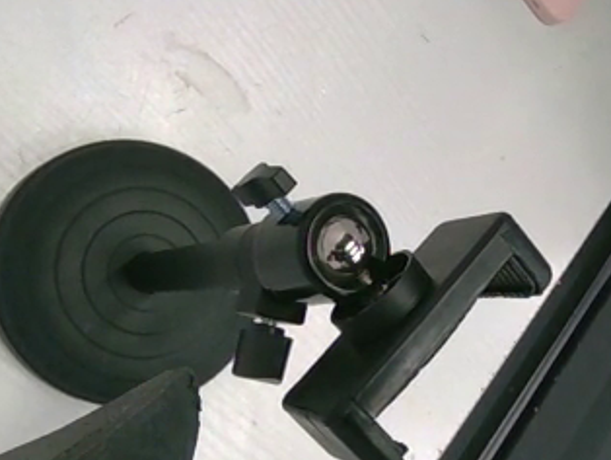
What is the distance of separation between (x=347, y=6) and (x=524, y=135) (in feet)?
0.44

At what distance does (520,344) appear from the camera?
1.452 ft

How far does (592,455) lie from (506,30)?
0.883 feet

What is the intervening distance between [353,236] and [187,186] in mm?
171

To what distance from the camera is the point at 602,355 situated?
0.47 meters

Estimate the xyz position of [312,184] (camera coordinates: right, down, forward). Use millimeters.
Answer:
(4, -22, 384)

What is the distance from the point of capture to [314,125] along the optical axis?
386 mm

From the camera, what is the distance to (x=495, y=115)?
1.458 ft

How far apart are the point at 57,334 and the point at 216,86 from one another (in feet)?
0.43

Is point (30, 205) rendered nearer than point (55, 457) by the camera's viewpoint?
No

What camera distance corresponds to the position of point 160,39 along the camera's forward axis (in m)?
0.35

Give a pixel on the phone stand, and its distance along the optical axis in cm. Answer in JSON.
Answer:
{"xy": [234, 264], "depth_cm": 22.2}

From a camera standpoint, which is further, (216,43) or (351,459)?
(216,43)

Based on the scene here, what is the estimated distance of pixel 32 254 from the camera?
12.29 inches

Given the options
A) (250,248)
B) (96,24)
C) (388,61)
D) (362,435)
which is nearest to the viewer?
(362,435)

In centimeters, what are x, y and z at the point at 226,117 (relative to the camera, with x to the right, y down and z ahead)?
(-3.5, -5.1, 36.6)

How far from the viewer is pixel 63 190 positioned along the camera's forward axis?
1.055 ft

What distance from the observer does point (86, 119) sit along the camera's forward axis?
336mm
